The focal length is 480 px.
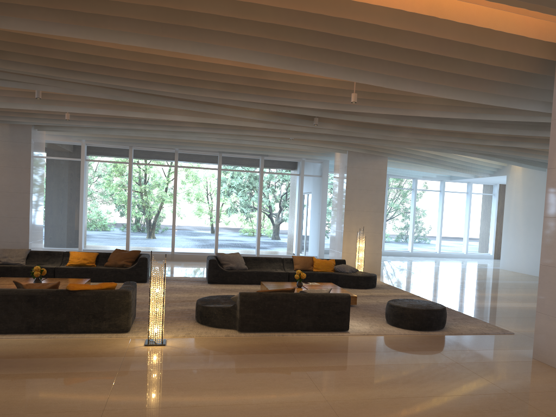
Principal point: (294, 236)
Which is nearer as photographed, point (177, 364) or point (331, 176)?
point (177, 364)

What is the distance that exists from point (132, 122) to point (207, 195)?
16.4 feet

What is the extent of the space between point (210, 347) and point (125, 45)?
13.7 ft

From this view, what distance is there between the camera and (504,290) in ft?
41.2

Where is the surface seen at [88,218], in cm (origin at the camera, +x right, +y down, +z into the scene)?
(-640, -55, 1496)

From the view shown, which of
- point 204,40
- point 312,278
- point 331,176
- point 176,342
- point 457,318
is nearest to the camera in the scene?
point 204,40

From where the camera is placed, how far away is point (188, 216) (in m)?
15.6

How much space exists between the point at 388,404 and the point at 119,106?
25.6ft

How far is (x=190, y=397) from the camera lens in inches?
177

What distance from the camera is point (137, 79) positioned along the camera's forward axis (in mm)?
7195

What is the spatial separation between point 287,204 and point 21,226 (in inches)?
311

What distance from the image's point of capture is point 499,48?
5.75m

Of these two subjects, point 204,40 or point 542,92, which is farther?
point 542,92

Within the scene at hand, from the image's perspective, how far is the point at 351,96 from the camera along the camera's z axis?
7.79 m

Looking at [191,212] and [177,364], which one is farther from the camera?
[191,212]

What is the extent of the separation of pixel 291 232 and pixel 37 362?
11629 mm

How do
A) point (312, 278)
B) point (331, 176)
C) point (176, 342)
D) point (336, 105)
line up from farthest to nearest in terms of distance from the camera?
point (331, 176)
point (312, 278)
point (336, 105)
point (176, 342)

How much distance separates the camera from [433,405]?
4614 mm

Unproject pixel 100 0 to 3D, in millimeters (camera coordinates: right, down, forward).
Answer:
(-1957, -2374, 4844)

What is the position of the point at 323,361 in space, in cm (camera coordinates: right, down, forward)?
(34, 150, 579)

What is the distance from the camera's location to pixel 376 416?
14.1 feet

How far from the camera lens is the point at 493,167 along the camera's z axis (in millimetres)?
17750

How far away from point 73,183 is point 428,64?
12.2 meters
